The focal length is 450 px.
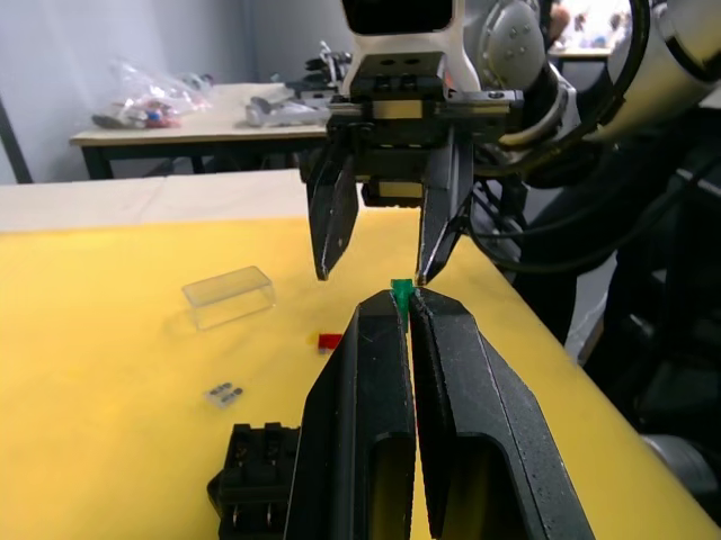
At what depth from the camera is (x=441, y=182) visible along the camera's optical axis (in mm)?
166

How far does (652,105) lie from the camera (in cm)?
29.0

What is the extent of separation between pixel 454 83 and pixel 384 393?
0.167m

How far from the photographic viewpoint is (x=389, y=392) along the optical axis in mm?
64

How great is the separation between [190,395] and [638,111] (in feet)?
1.144

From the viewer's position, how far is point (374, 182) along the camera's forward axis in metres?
0.211

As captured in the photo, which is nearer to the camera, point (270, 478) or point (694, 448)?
point (270, 478)

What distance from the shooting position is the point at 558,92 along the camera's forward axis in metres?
0.298

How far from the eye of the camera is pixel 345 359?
0.235ft

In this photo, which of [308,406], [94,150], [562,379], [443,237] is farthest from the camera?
[94,150]

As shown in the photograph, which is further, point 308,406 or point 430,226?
point 430,226

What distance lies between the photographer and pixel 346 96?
0.203 meters

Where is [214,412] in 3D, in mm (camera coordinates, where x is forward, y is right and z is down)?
(259, -86, 84)

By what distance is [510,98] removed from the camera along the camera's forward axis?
0.585ft

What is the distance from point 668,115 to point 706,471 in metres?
0.276

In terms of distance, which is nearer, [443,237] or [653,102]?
[443,237]

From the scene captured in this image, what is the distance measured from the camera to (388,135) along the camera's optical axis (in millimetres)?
191

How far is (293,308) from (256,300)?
3.1cm

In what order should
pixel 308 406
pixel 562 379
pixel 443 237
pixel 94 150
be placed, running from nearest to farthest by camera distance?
pixel 308 406 < pixel 443 237 < pixel 562 379 < pixel 94 150

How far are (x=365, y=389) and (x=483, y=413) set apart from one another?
1.7cm

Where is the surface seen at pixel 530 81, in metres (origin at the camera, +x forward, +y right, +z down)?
(0.294, 0.114, -0.126)

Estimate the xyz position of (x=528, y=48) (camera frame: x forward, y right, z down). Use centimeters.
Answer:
(28.1, 10.8, -14.1)
